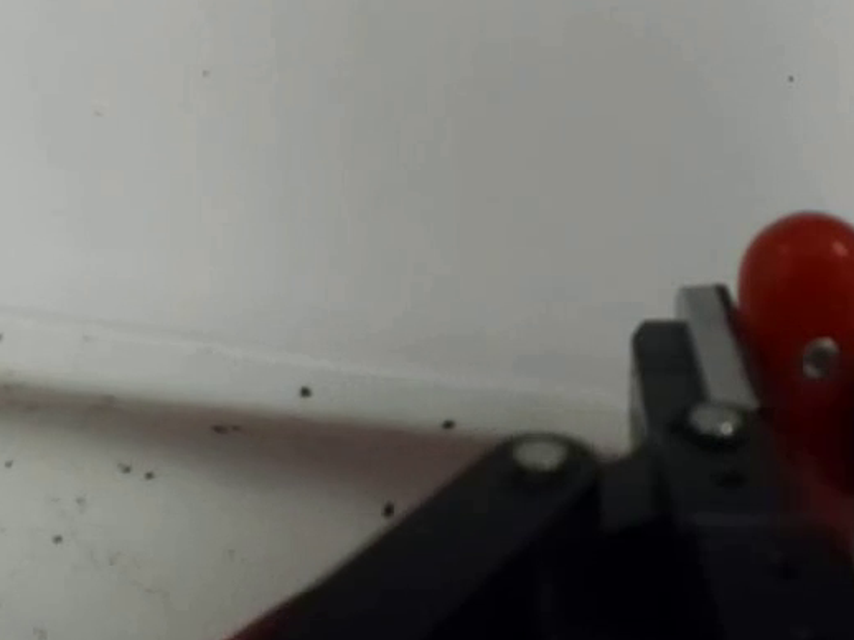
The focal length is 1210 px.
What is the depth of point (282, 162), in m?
0.24
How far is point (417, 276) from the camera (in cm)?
24.3
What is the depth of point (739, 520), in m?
0.11
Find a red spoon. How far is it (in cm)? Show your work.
Position in the image: (811, 279)
Edge pixels: (802, 469), (815, 213)
Size in pixels = sqrt((815 - 802)^2 + (469 - 213)^2) = 256 px
True size: about 3.4 cm
Depth = focal length * true size / size in pixels = 1210 * 3.4 / 256 = 16.1 cm
